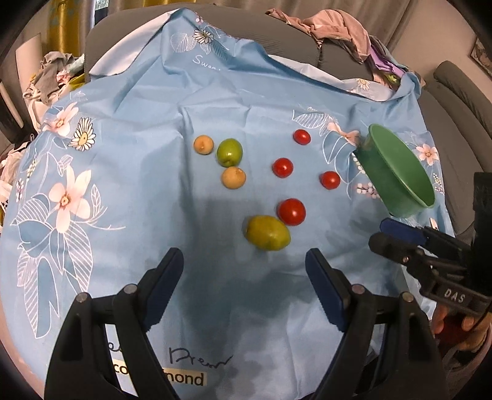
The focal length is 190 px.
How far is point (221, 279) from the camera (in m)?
0.165
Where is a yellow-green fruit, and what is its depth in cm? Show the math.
Pixel: (267, 232)
Endpoints: (245, 233), (289, 233)
Apparent span = 289 - 245 = 44 px
Real span ≈ 4.3 cm
Distance from the camera = focal length · real span / apparent span = 190 · 4.3 / 44 = 18.6 cm
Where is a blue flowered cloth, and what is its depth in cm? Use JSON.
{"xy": [113, 185], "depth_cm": 18.2}
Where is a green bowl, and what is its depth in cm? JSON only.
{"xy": [397, 174], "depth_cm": 21.4}
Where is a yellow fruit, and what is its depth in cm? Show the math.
Pixel: (233, 178)
Endpoints: (223, 171), (243, 184)
Apparent span = √((243 - 223)² + (184 - 171)²) = 24 px
Real span ≈ 2.7 cm
Distance from the camera = focal length · real span / apparent span = 190 · 2.7 / 24 = 21.4 cm
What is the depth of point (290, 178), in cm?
25.8
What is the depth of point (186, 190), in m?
0.188
